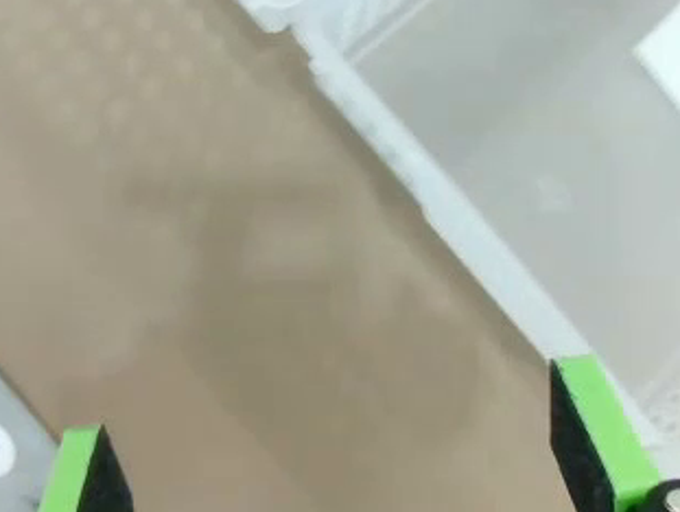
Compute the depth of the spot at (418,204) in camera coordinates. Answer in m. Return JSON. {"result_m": 0.299}
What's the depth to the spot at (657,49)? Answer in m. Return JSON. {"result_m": 0.308}
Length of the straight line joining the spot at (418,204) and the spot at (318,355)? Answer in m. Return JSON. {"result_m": 0.068}
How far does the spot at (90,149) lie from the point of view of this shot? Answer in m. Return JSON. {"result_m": 0.285}
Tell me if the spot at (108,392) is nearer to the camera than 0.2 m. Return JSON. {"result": false}
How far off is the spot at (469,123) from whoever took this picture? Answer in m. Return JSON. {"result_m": 0.298}
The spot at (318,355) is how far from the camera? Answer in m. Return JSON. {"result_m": 0.296}
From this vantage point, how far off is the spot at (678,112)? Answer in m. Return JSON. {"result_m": 0.310}
